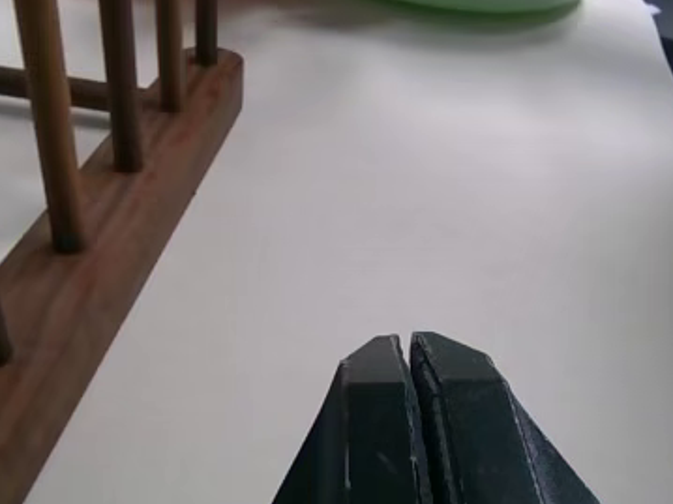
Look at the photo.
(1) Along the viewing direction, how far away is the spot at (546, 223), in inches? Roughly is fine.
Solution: 9 inches.
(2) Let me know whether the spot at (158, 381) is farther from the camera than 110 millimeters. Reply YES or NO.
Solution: YES.
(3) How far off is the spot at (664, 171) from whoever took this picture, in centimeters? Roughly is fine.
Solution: 28 centimeters.
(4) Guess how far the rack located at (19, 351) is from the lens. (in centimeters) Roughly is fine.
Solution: 15 centimeters.
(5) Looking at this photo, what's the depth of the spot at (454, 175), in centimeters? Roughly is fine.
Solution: 26 centimeters.
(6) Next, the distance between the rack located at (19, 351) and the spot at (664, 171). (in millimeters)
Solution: 235 millimeters.
